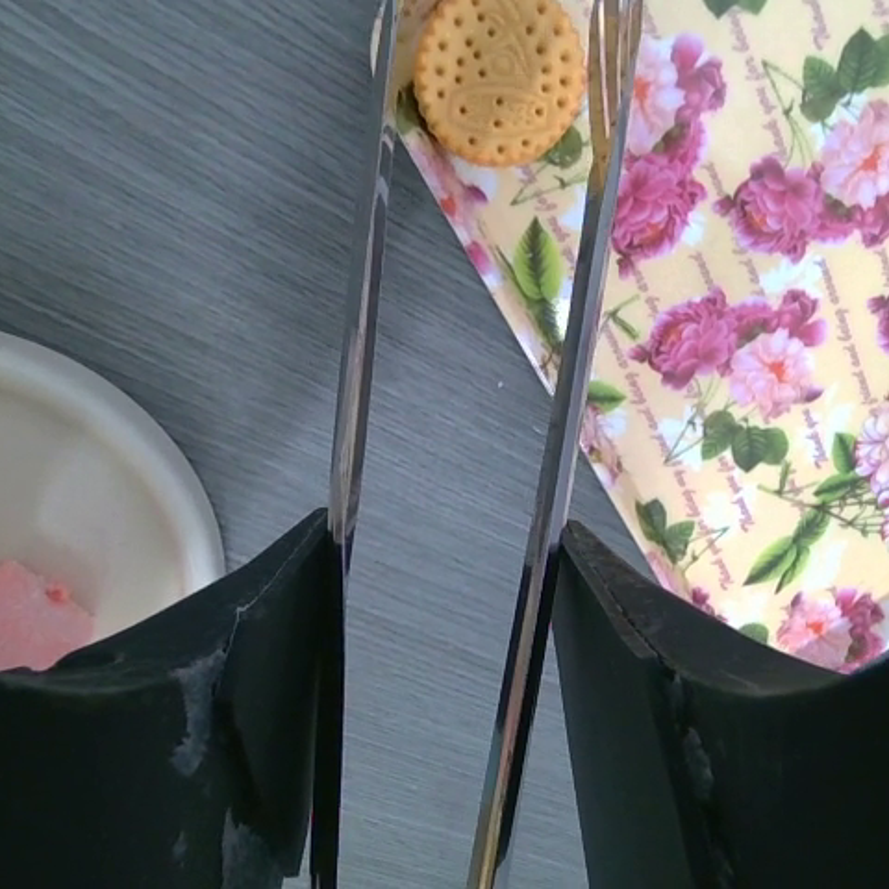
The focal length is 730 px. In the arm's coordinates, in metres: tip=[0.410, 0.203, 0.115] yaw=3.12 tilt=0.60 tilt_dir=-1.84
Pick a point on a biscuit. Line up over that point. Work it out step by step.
Biscuit: at (499, 63)
Where the gripper would land: (400, 413)
Offset right in the picture ≈ 0.027 m
Offset up in the picture ≈ 0.104 m
Picture right, in the arm's axes = (cos(yaw), sin(yaw)) = (cos(3.12), sin(3.12)) = (-1.000, 0.022)
Picture up, in the arm's axes = (-sin(yaw), cos(yaw)) = (-0.022, -1.000)
Move = offset right × picture right + offset up × picture up = 0.027 × (-1.000, 0.022) + 0.104 × (-0.022, -1.000) = (-0.029, -0.103) m
New position = tip + move = (0.410, 0.203) + (-0.029, -0.103) = (0.381, 0.100) m
Distance to move = √((-0.029)² + (-0.103)²) = 0.107 m
Lined up before moving (within 0.02 m)? 0.107 ≥ 0.02, so no
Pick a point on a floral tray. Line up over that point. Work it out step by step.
Floral tray: at (815, 436)
Where the gripper would land: (400, 413)
Offset right in the picture ≈ 0.153 m
Offset up in the picture ≈ -0.013 m
Picture right, in the arm's axes = (cos(yaw), sin(yaw)) = (cos(3.12), sin(3.12)) = (-1.000, 0.022)
Picture up, in the arm's axes = (-sin(yaw), cos(yaw)) = (-0.022, -1.000)
Move = offset right × picture right + offset up × picture up = 0.153 × (-1.000, 0.022) + (-0.013) × (-0.022, -1.000) = (-0.153, 0.016) m
New position = tip + move = (0.410, 0.203) + (-0.153, 0.016) = (0.257, 0.219) m
Distance to move = √((-0.153)² + 0.016²) = 0.154 m
Lined up before moving (within 0.02 m)? 0.154 ≥ 0.02, so no
